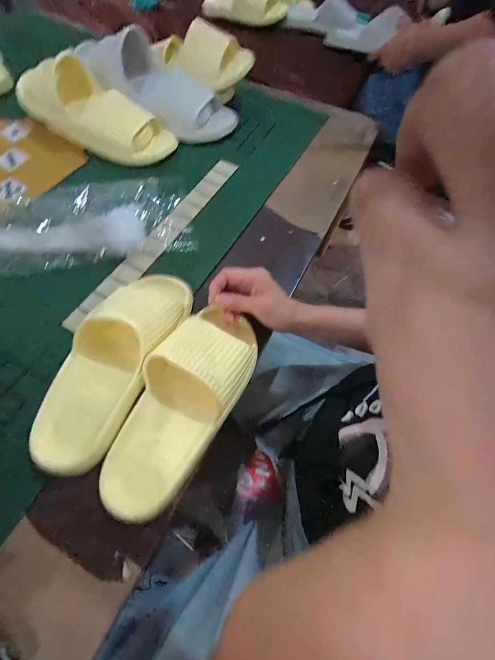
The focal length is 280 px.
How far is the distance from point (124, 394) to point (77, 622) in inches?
7.68

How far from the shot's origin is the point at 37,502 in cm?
28.4

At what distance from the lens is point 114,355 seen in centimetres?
32.5

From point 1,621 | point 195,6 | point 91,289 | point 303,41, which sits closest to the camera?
point 1,621

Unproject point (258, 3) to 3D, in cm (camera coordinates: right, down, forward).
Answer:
(2.7, -80.4, 69.3)

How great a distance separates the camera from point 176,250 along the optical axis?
424 mm

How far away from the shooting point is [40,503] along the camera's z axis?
0.934ft

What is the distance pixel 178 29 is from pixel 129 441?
3.422 ft

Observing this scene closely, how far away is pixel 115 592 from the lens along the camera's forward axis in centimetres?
25.6

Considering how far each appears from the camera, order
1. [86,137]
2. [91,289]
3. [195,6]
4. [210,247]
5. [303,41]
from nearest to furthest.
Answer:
1. [91,289]
2. [210,247]
3. [86,137]
4. [303,41]
5. [195,6]

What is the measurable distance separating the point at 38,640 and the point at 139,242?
17.14 inches

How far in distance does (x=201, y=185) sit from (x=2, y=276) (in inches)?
12.82

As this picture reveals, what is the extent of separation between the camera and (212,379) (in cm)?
28.3

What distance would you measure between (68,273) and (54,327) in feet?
0.262

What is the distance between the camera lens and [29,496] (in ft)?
0.932

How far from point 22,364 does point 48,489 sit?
0.149m

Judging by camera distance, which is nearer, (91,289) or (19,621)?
(19,621)

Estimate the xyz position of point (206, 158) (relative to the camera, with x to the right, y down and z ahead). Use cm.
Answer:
(-8.0, -33.4, 54.9)

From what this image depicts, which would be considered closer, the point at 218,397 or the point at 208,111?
the point at 218,397

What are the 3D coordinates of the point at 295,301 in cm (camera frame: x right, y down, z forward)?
(5.9, -3.5, 34.9)

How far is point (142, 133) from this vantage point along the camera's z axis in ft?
1.606

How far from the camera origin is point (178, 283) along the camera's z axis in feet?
1.265

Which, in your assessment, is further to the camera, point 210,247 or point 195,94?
point 195,94
